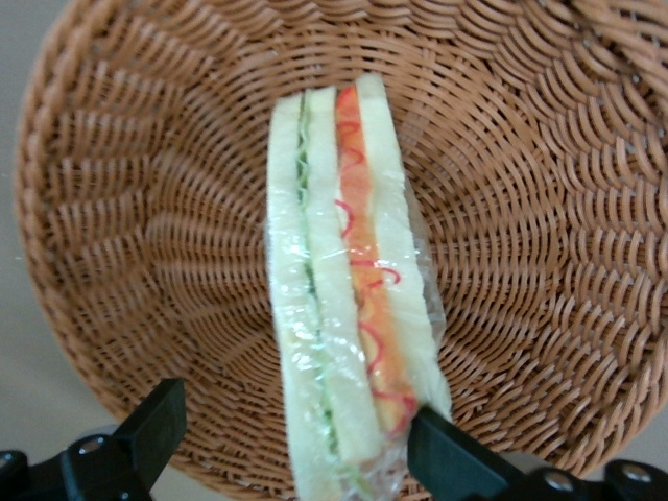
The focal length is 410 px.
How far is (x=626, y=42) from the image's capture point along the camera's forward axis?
127mm

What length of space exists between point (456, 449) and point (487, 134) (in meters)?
0.137

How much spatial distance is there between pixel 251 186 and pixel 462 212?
4.25 inches

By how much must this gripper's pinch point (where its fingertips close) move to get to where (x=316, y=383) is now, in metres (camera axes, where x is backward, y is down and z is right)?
(0.035, -0.012, 0.006)

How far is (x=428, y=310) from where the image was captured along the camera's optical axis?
0.477 feet

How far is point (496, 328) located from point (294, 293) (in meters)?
0.134

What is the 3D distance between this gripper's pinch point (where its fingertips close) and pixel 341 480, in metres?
0.044

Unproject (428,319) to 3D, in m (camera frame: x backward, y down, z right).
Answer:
(-0.135, 0.021, 0.031)

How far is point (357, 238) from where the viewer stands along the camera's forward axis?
0.445 ft

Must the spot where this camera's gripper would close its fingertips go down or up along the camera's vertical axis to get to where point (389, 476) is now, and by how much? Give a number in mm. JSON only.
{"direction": "down", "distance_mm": 21}

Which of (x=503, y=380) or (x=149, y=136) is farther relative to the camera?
(x=503, y=380)

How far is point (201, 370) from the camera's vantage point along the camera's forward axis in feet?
0.808

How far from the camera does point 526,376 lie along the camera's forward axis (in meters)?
0.215

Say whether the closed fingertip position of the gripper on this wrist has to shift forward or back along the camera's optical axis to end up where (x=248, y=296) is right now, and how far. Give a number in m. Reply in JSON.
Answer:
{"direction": "forward", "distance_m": 0.067}

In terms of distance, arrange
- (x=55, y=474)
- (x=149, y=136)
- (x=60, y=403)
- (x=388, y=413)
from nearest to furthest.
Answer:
(x=55, y=474), (x=388, y=413), (x=149, y=136), (x=60, y=403)

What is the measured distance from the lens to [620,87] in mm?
140

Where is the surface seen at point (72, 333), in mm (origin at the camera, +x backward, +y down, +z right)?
(-204, 39, -134)

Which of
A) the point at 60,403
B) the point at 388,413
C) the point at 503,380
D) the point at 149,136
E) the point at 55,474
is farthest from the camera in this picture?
the point at 60,403

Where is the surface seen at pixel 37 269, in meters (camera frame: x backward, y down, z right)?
(-0.190, 0.007, -0.142)

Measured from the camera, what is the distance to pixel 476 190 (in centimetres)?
19.6

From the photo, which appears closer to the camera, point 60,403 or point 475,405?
point 475,405

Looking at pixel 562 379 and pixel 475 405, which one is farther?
pixel 475 405

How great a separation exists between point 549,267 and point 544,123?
0.070 metres

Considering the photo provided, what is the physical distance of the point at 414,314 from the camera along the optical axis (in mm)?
134

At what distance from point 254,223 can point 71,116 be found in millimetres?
92

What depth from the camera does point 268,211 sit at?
142mm

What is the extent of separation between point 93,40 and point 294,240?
0.364 ft
